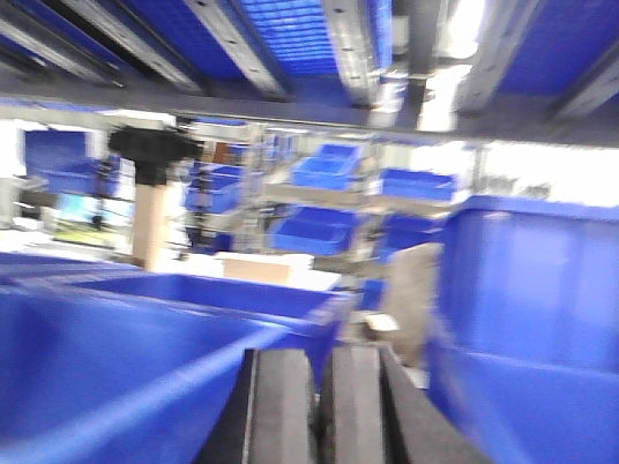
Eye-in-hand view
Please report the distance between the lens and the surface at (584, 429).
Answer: 51.5 centimetres from the camera.
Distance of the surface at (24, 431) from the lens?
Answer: 64.1 centimetres, roughly.
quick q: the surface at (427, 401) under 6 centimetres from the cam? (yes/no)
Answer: No.
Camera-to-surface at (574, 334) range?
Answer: About 54.2 centimetres.
